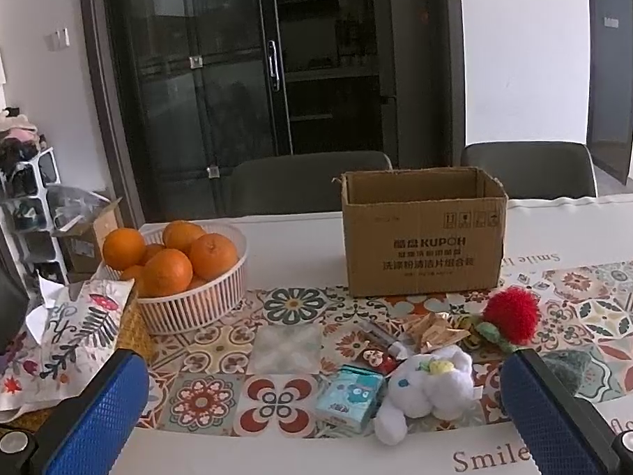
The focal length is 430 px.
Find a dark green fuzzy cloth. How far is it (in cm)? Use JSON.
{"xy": [567, 365], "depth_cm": 40.5}
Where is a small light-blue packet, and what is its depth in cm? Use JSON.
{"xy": [345, 393], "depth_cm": 43.6}
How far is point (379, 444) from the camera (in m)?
0.401
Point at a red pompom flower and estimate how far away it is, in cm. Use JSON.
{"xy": [512, 314], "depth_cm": 47.7}
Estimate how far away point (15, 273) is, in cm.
174.8
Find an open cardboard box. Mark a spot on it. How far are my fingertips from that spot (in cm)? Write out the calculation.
Where the fingertips would meet: pixel (323, 342), depth ≈ 13.1 cm
Open cardboard box: pixel (424, 239), depth ≈ 58.4 cm
Forward = object depth − fingertip depth = 58.4 − 13.1 = 45.3 cm
Right of the fingertips ≈ 13.9 cm
Down from the fingertips ≈ -2.2 cm
Total distance = √(forward² + right² + down²) = √(45.3² + 13.9² + (-2.2)²) = 47.4 cm
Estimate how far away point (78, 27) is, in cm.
150.4
